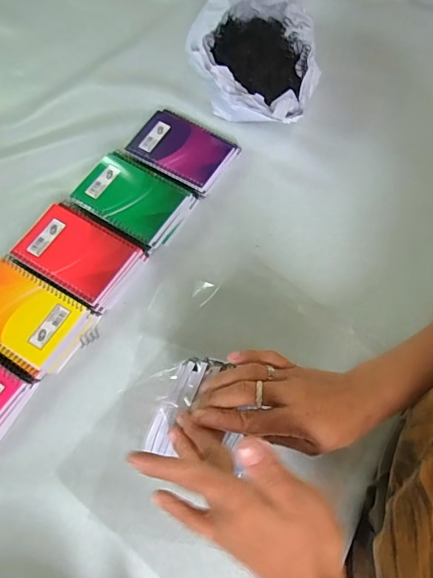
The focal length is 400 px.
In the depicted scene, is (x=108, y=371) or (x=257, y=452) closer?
(x=257, y=452)

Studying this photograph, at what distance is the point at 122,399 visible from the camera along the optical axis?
1.595 feet

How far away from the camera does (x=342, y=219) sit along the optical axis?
0.523 meters

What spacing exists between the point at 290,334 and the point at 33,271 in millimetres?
313

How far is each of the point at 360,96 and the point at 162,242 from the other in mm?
382

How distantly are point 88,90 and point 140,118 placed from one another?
4.14 inches

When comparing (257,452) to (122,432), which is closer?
(257,452)

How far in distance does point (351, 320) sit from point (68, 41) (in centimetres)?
63.7

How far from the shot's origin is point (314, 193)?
0.542 meters

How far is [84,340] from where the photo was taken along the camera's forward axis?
51.3cm

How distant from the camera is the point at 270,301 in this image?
1.619ft

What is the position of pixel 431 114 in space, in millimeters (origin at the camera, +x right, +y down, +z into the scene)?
(328, -264, 558)

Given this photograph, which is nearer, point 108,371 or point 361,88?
point 108,371

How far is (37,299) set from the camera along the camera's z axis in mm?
513

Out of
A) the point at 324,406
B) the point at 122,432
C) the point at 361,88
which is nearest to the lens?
the point at 324,406

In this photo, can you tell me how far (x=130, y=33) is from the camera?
27.22 inches

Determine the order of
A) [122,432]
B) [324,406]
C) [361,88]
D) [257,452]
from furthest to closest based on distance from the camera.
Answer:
[361,88], [122,432], [324,406], [257,452]

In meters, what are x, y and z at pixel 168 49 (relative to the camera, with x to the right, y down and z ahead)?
(-0.068, -0.390, 0.684)

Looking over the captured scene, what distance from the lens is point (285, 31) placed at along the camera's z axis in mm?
546

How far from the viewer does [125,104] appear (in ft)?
2.087

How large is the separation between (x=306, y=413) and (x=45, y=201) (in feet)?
1.564

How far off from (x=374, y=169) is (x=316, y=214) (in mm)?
115

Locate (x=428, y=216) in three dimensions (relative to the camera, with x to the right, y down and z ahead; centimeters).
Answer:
(28.8, -9.8, 49.7)
